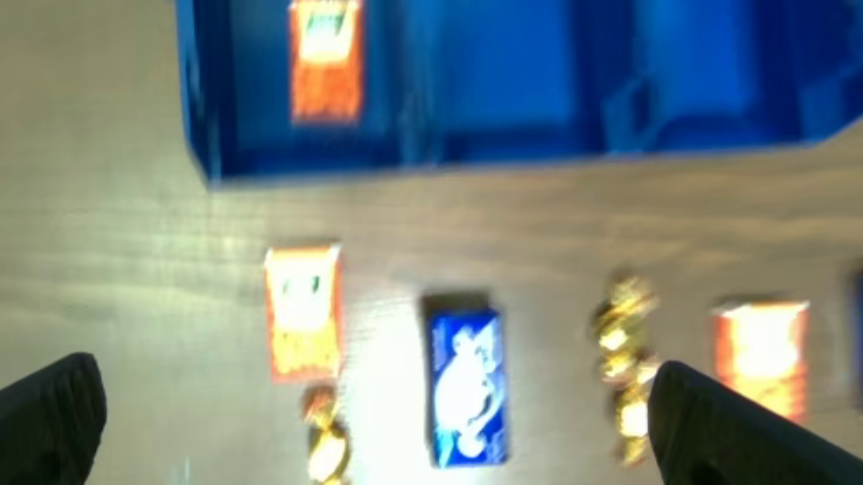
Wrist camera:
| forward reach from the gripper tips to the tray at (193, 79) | 0.147 meters. |
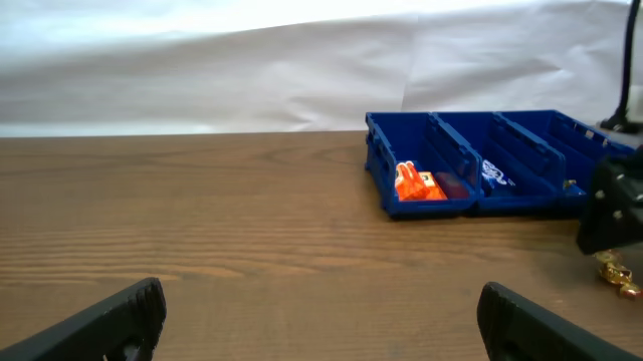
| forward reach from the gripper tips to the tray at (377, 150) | 0.324 meters. |
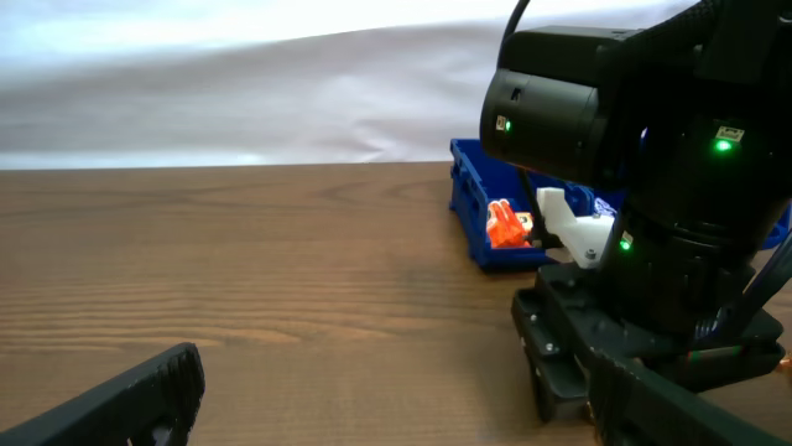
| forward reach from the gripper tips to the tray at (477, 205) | 0.289 meters. |
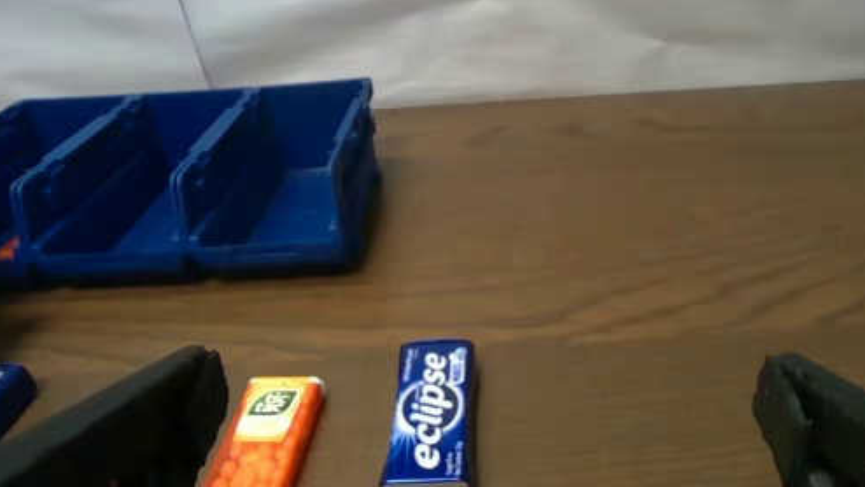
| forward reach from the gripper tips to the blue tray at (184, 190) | 0.224 meters. |
